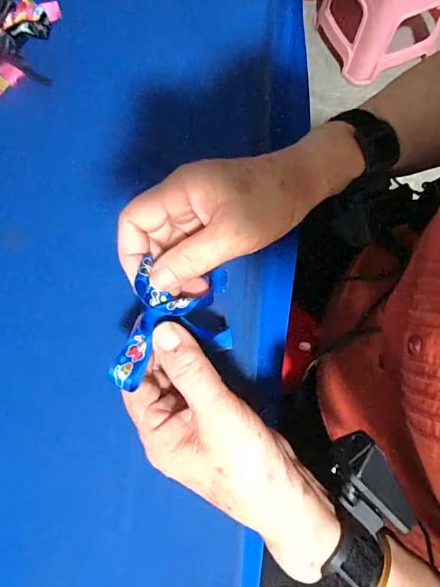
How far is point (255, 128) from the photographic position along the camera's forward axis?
2.402 ft

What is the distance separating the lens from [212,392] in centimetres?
24.2

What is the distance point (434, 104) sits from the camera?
30.2cm

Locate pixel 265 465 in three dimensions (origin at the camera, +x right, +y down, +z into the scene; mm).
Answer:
(26, 93, 241)

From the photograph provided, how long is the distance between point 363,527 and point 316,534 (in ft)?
0.145

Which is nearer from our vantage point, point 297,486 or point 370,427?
point 297,486

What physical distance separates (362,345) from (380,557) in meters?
0.173

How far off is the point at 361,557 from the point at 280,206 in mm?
215

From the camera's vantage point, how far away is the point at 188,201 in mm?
255

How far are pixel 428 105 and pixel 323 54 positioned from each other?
3.450ft

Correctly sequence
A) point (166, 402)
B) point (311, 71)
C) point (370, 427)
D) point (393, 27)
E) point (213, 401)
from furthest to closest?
point (311, 71) > point (393, 27) > point (370, 427) > point (166, 402) > point (213, 401)

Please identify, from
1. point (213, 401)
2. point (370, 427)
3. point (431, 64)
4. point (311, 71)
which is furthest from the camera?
point (311, 71)

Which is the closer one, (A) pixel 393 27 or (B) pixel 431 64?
(B) pixel 431 64

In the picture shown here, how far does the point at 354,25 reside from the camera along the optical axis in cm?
105.4

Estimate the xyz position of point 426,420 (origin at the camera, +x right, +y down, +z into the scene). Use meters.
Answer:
(0.117, 0.069, 0.242)

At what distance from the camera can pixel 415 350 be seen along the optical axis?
10.15 inches

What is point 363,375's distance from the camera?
391 millimetres

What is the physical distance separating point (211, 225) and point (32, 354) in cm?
45.7

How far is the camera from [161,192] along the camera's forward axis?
25.5 centimetres

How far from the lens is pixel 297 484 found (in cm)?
25.0

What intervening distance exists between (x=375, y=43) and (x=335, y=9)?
0.480 feet

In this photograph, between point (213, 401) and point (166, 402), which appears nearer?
point (213, 401)

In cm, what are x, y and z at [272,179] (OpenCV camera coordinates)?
(3.3, -7.2, 25.0)
